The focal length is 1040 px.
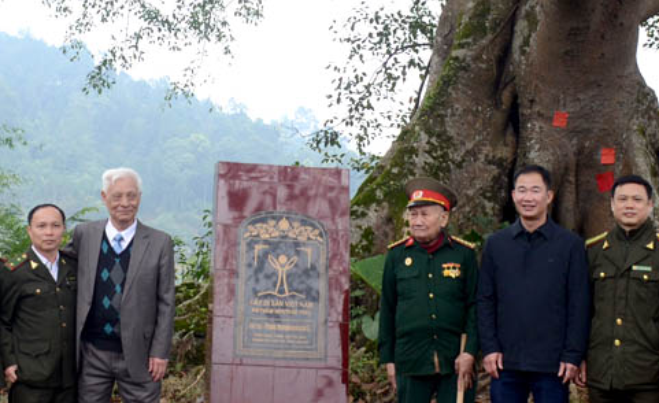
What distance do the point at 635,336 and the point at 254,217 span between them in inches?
81.1

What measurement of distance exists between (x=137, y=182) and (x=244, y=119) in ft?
222

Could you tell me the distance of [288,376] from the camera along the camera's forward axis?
551cm

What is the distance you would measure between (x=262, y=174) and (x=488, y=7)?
3.82m

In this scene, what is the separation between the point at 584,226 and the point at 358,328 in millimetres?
1894

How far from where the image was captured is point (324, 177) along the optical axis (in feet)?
18.6

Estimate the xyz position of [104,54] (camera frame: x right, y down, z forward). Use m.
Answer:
(-2.58, -1.69, 11.84)

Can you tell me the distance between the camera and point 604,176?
26.2 ft

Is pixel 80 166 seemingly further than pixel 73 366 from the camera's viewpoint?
Yes

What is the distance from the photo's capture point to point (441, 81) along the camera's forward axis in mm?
8539

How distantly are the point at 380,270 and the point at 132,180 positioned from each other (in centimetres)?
257

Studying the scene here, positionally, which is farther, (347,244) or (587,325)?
(347,244)

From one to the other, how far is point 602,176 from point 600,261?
3.31 metres

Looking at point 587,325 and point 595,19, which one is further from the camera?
point 595,19

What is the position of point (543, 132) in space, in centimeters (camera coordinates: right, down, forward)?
(163, -53, 806)

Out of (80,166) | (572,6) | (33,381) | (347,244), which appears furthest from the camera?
(80,166)

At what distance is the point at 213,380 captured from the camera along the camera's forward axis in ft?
17.9

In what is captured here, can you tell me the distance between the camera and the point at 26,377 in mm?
4729

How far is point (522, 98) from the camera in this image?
8.22m

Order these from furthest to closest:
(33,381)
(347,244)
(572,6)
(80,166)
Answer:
(80,166) → (572,6) → (347,244) → (33,381)

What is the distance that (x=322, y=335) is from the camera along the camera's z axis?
5.57 m

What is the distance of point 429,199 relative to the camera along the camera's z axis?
5.02 meters

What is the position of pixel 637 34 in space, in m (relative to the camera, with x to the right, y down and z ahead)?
(2.27, -1.23, 7.85)
